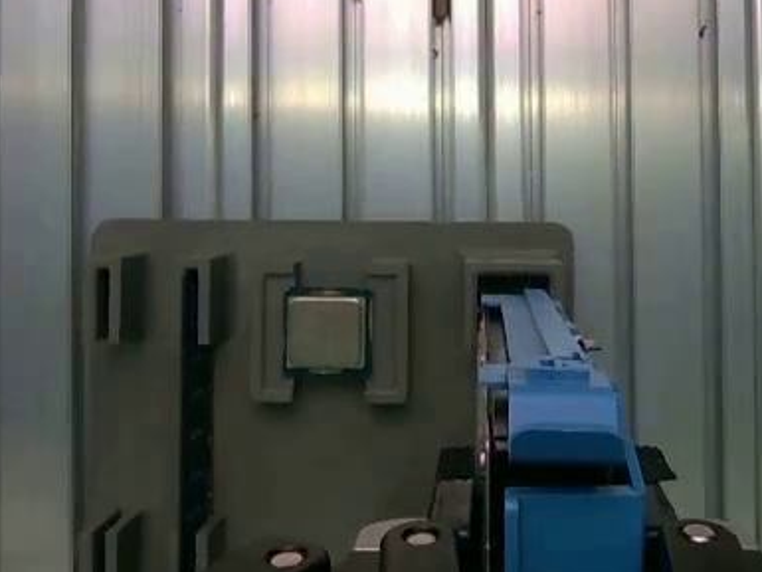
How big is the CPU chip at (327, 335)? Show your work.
Real size ≈ 3.3 cm
Opposite edges: (327, 291), (327, 373)
Size in the image = 373 - 291 = 82 px
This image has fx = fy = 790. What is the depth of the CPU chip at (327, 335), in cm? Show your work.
Depth = focal length · real size / size in the image = 790 · 3.3 / 82 = 31.8 cm
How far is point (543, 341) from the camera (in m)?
0.177
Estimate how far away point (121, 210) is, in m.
0.345
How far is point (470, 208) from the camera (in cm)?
35.0
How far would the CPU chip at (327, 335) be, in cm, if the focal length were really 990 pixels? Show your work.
Depth = focal length · real size / size in the image = 990 · 3.3 / 82 = 39.8 cm
